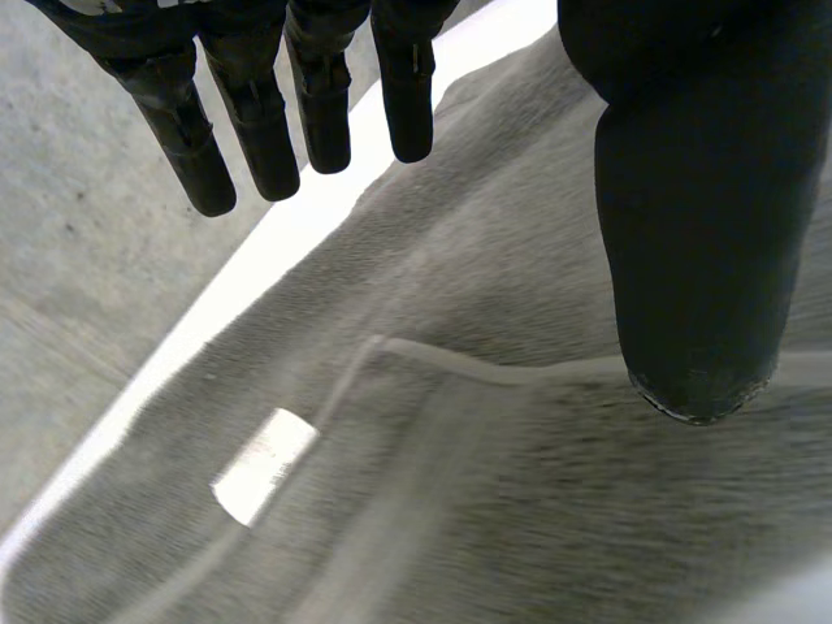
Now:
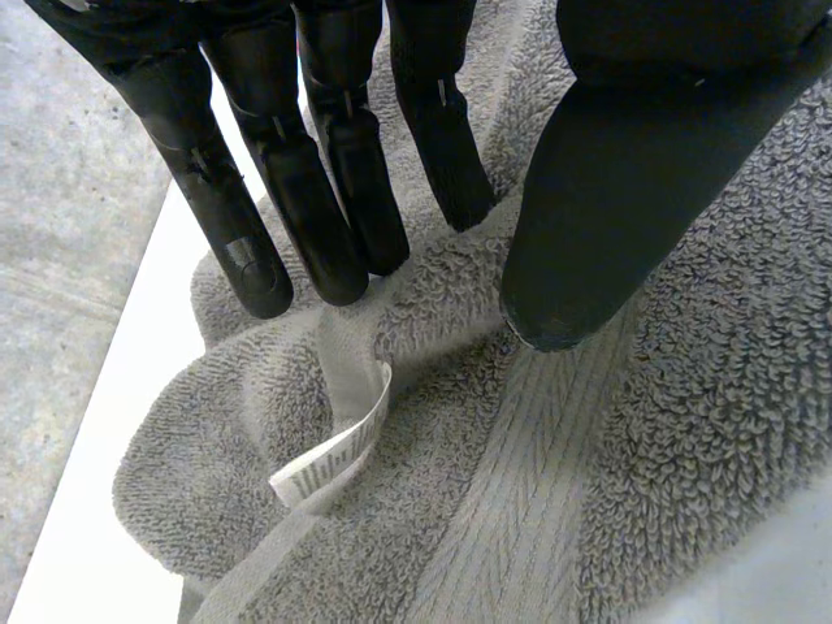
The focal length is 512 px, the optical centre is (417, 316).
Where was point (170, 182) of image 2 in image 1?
[214, 277]
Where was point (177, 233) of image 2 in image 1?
[197, 326]
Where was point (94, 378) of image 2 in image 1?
[83, 435]
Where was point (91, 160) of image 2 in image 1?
[153, 246]
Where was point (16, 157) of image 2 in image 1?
[93, 233]
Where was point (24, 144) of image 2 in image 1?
[103, 224]
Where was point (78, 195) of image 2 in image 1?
[130, 272]
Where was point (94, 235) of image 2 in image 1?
[130, 309]
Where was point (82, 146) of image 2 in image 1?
[150, 234]
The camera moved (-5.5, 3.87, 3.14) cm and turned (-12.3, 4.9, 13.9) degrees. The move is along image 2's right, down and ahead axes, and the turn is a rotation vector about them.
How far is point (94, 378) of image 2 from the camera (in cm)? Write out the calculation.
Match in image 1: (83, 435)
Lens distortion: small
Corrected for the turn = (83, 435) rotated by (12.3, -4.9, -13.9) degrees = (60, 410)
Shift in x = 60 - 94 = -34 px
Pixels from centre = 60 - 417 = -357 px
Depth = (focal length * move right - pixels from centre * move ahead) / shift = (512 * (-5.5) - (-357) * 3.14) / (-34) = (-2816 - (-1120.98)) / (-34) = -1695.02 / (-34) = 49.9 cm
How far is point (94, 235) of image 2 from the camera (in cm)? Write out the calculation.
Match in image 1: (130, 309)
Lens distortion: small
Corrected for the turn = (130, 309) rotated by (12.3, -4.9, -13.9) degrees = (59, 275)
Shift in y = 275 - 235 = 40 px
Pixels from centre = 275 - 316 = -41 px
Depth = (focal length * move down - pixels from centre * move ahead) / shift = (512 * 3.87 - (-41) * 3.14) / 40 = (1981.44 - (-128.74)) / 40 = 2110.18 / 40 = 52.8 cm
